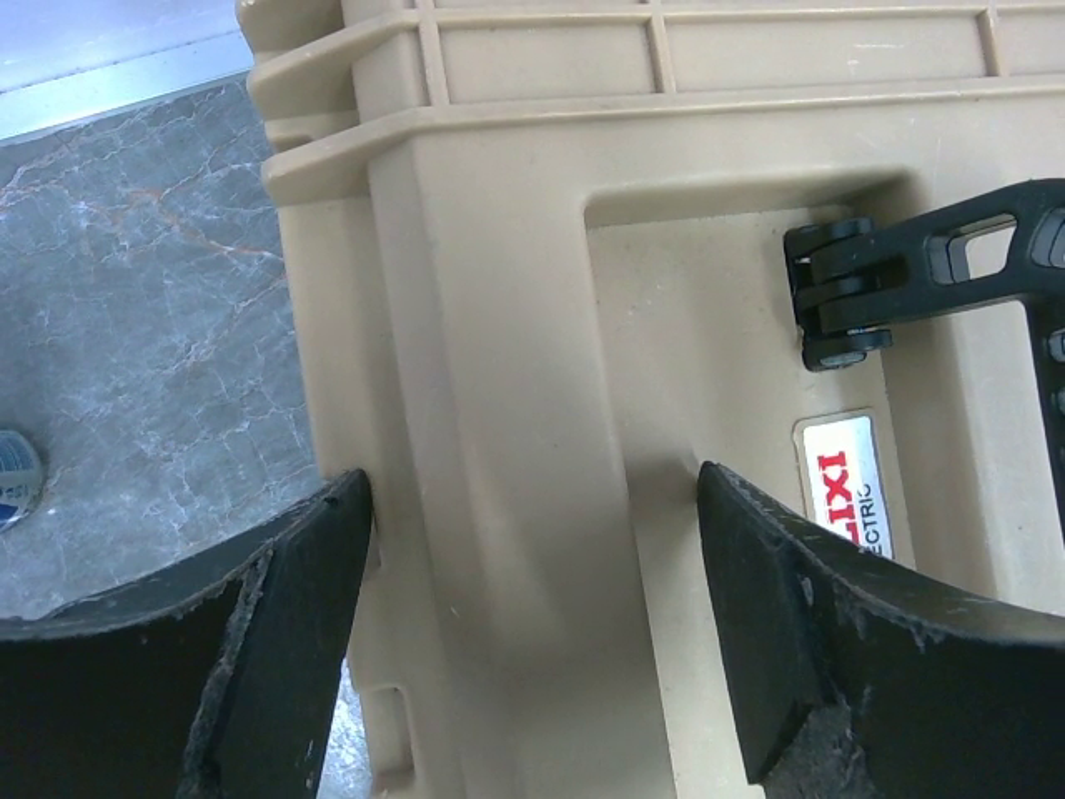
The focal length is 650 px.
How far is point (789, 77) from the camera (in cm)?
14.0
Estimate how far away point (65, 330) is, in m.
0.299
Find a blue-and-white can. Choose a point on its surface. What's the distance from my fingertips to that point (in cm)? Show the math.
Where the fingertips would meet: pixel (533, 487), depth ≈ 14.9 cm
Blue-and-white can: pixel (20, 465), depth ≈ 27.8 cm
Ahead = object depth − fingertip depth = 27.8 − 14.9 = 12.9 cm
Right of the fingertips ≈ -22.3 cm
Down from the fingertips ≈ 0.8 cm
Straight-line distance = √(ahead² + right² + down²) = √(12.9² + (-22.3)² + 0.8²) = 25.8 cm
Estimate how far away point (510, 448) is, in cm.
12.7
